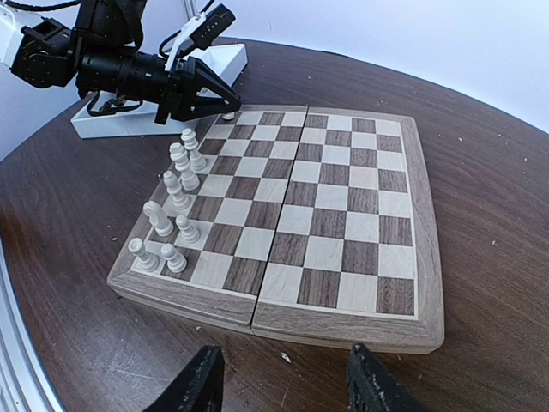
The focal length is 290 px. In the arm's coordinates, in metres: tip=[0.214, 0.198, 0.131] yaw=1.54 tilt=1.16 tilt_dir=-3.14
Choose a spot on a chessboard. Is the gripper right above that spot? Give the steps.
Chessboard: at (310, 206)
Going straight down, the gripper lands at: (298, 391)
Gap right in the picture ≈ 0.018 m
Gap up in the picture ≈ 0.154 m
Picture right, in the arm's axes = (cos(yaw), sin(yaw)) = (cos(1.54), sin(1.54)) = (0.031, 1.000)
Picture up, in the arm's axes = (-sin(yaw), cos(yaw)) = (-1.000, 0.031)
Move = gap right × picture right + gap up × picture up = 0.018 × (0.031, 1.000) + 0.154 × (-1.000, 0.031) = (-0.153, 0.023) m
Target = tip + move = (0.214, 0.198) + (-0.153, 0.023) = (0.061, 0.221) m
Distance to move = √((-0.153)² + 0.023²) = 0.155 m
Lined up (within 0.02 m)? 0.155 ≥ 0.02, so no
